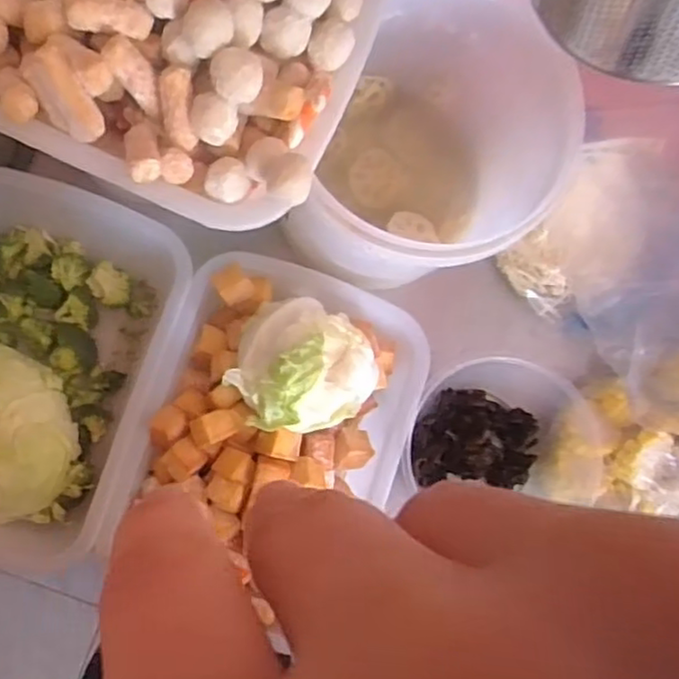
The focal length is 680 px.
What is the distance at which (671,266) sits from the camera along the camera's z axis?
0.647 meters

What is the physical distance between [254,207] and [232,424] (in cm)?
20.2

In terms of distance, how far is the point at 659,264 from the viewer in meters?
0.660

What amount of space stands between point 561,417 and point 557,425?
11mm

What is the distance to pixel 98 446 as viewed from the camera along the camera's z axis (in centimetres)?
57.3

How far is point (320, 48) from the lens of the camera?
380 mm

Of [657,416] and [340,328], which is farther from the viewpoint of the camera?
[657,416]

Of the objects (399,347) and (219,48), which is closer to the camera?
(219,48)

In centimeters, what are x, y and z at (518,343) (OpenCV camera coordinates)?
(16.7, 0.6, 67.9)

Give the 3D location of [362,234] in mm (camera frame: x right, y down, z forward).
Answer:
(14, -72, 481)

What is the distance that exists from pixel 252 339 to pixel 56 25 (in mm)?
261

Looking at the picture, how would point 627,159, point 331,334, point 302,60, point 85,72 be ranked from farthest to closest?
1. point 627,159
2. point 331,334
3. point 302,60
4. point 85,72

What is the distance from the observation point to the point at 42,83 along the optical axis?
336 mm

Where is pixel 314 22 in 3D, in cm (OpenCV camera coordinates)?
(-1.6, -17.3, 38.2)

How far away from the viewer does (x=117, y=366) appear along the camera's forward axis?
0.603 meters

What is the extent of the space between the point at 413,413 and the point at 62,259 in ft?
1.099

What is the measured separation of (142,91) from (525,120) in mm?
335

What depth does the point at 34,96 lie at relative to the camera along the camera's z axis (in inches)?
13.57

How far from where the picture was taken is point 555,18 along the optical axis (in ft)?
1.285

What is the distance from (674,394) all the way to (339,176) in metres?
0.350

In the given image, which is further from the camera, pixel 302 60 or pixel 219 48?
pixel 302 60

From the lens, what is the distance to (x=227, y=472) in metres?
0.515

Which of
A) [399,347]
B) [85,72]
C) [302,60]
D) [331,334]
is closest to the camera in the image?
[85,72]
